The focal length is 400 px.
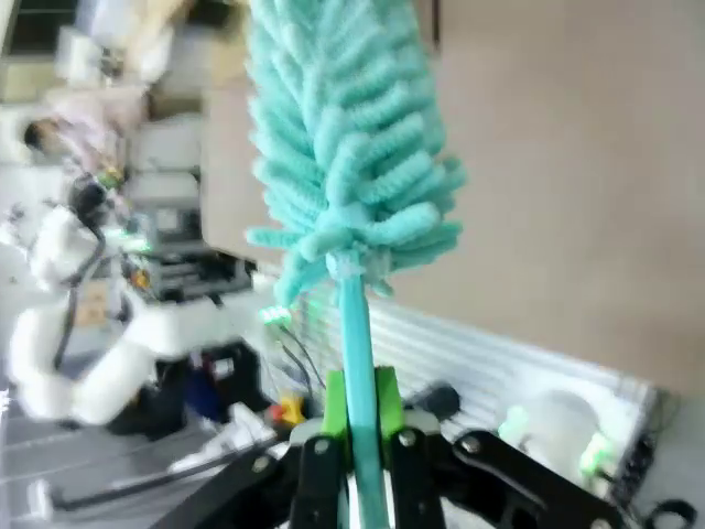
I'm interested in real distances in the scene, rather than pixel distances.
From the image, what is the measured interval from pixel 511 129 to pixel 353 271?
386 mm

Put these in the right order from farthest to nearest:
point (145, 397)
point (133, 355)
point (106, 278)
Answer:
point (106, 278)
point (145, 397)
point (133, 355)

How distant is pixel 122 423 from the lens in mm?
2372

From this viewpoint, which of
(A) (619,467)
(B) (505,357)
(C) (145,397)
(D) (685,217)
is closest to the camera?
(D) (685,217)

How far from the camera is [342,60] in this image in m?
0.127

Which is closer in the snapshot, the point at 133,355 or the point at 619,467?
the point at 619,467

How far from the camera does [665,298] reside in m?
0.314

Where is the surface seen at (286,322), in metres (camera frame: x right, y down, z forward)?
(-0.177, 0.133, 1.046)

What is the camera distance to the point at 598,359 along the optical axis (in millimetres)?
377

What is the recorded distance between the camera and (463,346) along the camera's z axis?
26.88 inches

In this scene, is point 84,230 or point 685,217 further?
point 84,230

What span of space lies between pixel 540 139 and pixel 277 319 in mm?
809

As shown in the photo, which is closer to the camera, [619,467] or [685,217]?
[685,217]

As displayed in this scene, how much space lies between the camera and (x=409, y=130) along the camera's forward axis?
130 millimetres

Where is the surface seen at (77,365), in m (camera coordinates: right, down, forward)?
(-4.045, 1.360, 4.740)

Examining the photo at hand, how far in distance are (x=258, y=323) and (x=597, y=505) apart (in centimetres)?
99.9

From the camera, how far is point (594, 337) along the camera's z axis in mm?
379

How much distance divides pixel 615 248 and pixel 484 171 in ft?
0.607

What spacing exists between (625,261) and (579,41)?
0.811 ft

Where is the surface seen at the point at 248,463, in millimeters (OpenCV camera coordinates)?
(-29, 54, 100)

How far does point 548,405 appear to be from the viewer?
20.53 inches

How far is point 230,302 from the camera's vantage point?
99.4cm

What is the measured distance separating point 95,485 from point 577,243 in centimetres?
432.3
